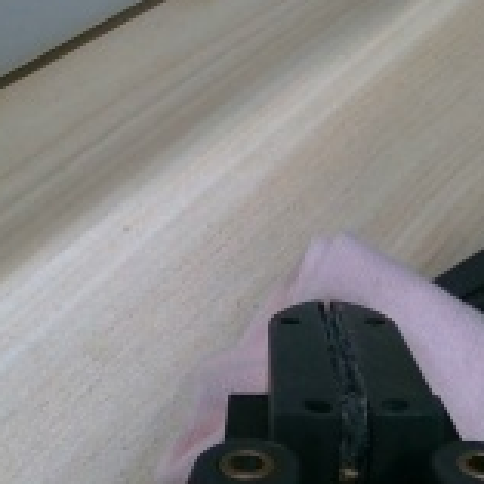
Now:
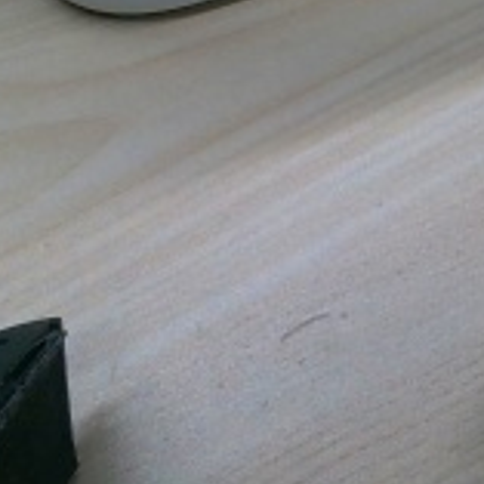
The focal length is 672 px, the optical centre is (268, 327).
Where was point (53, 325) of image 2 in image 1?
on the gripper
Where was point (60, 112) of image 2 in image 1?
out of view
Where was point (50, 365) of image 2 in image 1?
on the gripper
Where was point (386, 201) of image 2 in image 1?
out of view
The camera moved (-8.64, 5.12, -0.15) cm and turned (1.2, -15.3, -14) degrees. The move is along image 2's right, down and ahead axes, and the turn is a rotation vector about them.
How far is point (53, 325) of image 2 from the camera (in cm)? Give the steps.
Same point in image 1: it moves with the camera, so can't triangulate
Depth by eye ≈ 8.7 cm
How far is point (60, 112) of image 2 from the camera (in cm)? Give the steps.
Same point in image 1: out of view, so can't triangulate
Depth by eye ≈ 13.7 cm
